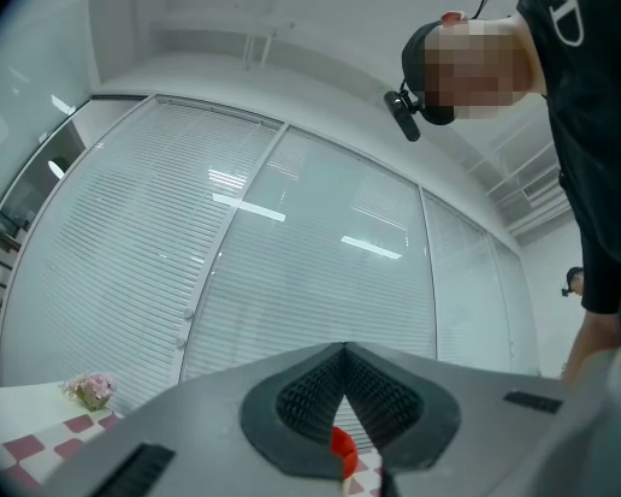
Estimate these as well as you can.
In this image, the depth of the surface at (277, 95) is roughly 120.7 centimeters.
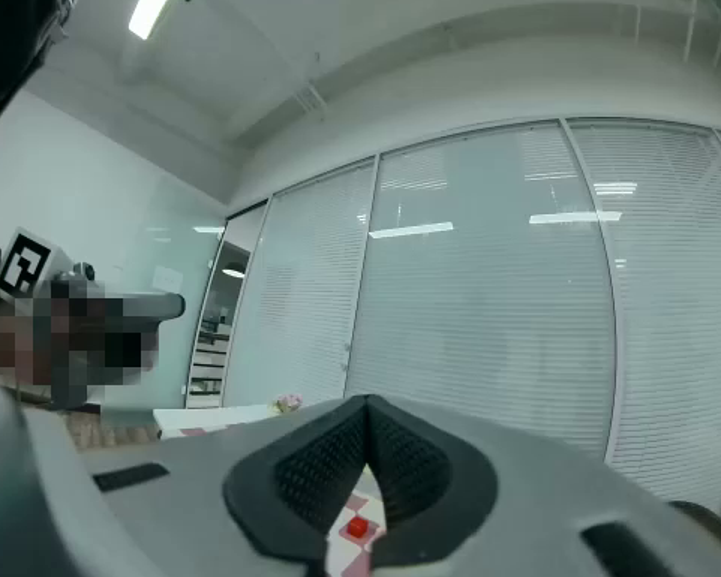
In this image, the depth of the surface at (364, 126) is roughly 149.4 centimeters.
